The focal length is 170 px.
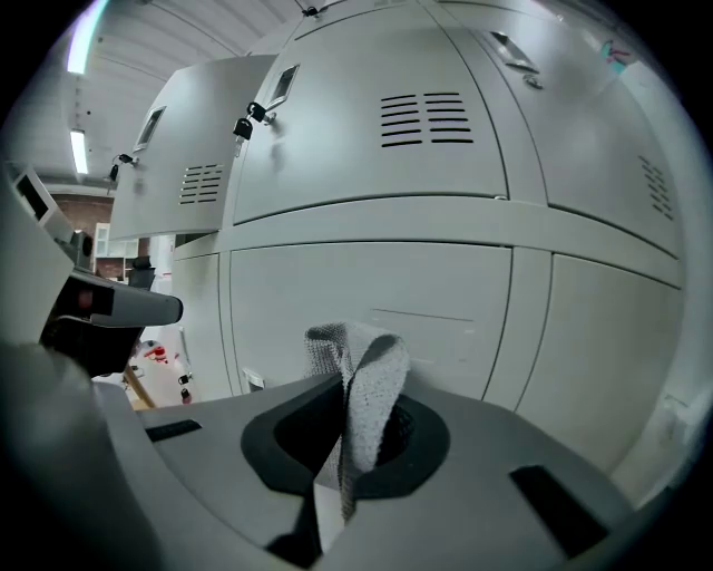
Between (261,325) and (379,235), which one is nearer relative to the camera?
(379,235)

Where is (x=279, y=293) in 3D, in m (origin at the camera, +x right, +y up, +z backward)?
(-0.069, -0.006, -0.142)

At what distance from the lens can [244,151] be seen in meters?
0.161

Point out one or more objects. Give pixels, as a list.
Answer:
- cloth (367,374)

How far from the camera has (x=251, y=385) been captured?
0.562 ft

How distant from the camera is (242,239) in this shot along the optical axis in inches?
6.31

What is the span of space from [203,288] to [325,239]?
0.227m

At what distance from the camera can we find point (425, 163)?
0.093 meters

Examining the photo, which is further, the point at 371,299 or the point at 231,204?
the point at 231,204

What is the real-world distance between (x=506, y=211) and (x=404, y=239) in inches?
2.67

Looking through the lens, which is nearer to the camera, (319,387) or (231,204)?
(319,387)

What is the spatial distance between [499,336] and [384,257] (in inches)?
3.52

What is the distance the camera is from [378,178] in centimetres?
10.6

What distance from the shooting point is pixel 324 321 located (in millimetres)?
127

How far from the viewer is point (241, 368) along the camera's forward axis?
0.580 ft

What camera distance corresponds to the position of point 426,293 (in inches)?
3.92

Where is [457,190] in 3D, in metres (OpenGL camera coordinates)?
(0.063, 0.061, -0.088)

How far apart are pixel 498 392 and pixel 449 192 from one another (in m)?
0.137
